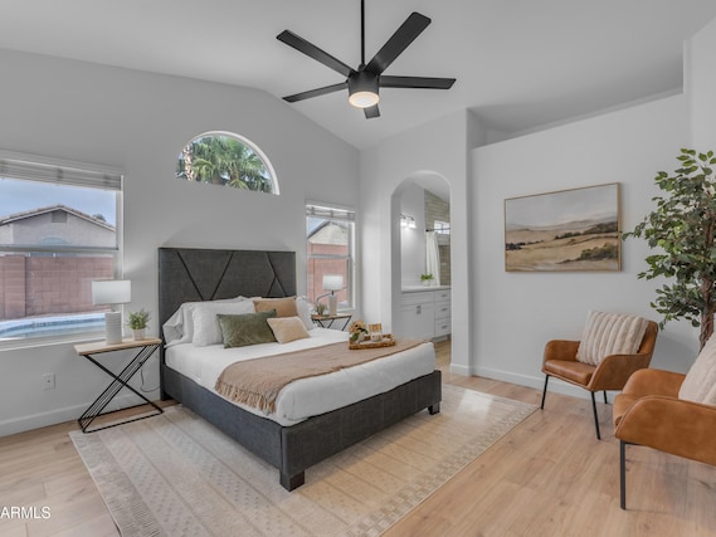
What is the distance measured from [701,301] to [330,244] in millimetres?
4112

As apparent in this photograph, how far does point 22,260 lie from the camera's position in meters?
3.13

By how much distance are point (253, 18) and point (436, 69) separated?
5.83 ft

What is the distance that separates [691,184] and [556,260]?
1444 mm

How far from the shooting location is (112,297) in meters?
3.10

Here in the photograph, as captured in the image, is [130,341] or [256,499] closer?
[256,499]

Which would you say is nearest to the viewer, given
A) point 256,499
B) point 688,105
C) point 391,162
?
point 256,499

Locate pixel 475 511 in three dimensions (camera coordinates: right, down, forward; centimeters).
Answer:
(64, 133, 203)

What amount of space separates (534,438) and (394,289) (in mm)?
2850

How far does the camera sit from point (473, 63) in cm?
362

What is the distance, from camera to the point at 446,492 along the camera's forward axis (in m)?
2.19

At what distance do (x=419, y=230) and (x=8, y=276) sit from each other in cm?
578

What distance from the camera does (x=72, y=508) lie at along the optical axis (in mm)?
2122

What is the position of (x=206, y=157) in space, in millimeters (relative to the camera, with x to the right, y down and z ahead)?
(-1700, -1248, 4224)

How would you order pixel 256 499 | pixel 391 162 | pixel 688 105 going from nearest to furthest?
1. pixel 256 499
2. pixel 688 105
3. pixel 391 162

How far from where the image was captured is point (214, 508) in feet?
6.81

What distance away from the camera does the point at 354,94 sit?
266 centimetres

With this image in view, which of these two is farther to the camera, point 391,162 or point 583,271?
point 391,162

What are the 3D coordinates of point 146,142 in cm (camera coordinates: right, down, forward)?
(-208, -124, 370)

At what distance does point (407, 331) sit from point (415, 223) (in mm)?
2265

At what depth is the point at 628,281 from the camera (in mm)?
3407

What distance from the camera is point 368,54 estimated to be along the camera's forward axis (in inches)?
136

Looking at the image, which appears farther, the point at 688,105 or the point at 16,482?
the point at 688,105
